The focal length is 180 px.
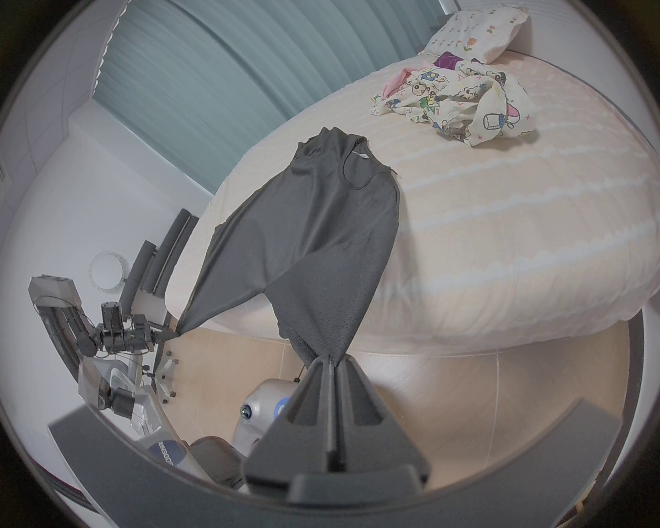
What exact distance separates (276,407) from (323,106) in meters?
1.344

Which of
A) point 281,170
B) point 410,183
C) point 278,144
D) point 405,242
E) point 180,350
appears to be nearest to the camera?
point 405,242

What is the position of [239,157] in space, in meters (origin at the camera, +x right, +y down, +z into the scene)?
(-1.088, -1.275, 1.801)

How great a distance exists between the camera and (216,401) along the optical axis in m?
0.823

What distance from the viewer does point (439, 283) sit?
0.539 ft

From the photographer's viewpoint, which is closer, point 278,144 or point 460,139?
point 460,139

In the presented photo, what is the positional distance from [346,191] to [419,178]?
12.4 centimetres

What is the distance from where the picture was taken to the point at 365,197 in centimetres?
27.1

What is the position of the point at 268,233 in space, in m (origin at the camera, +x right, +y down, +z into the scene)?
(-0.133, -0.065, 0.373)

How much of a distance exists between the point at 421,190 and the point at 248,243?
0.376m

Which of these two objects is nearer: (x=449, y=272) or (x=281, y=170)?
(x=449, y=272)

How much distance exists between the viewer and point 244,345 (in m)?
0.904

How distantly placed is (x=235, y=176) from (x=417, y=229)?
1243mm

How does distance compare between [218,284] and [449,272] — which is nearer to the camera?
[449,272]

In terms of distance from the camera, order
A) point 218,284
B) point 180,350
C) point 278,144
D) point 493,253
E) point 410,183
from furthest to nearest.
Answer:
1. point 180,350
2. point 278,144
3. point 218,284
4. point 410,183
5. point 493,253

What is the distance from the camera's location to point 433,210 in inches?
7.83

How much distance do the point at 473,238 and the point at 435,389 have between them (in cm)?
47.9

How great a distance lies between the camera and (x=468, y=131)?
180 millimetres

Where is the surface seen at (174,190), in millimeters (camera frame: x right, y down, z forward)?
(-2125, -1007, 1840)

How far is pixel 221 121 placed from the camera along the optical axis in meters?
1.369

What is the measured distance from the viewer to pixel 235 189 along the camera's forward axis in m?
0.812

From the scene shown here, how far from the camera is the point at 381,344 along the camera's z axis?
0.248m

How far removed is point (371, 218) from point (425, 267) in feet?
0.330
